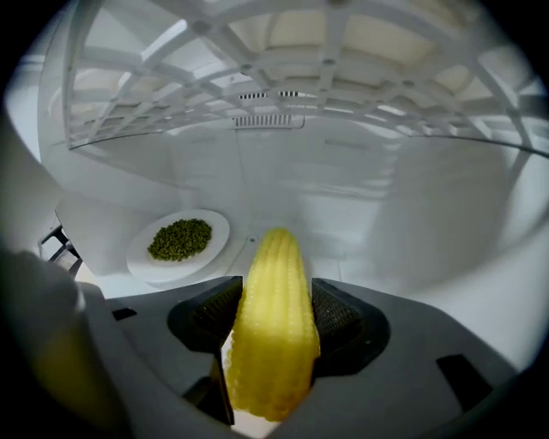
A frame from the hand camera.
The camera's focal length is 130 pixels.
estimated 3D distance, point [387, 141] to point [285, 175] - 133 mm.
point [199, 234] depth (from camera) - 162 mm.
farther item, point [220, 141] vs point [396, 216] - Point [220, 141].
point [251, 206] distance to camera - 194 mm.
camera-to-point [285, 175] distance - 162 mm.
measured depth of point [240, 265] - 137 mm.
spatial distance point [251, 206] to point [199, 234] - 86 mm.
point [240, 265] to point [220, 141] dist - 172 mm.
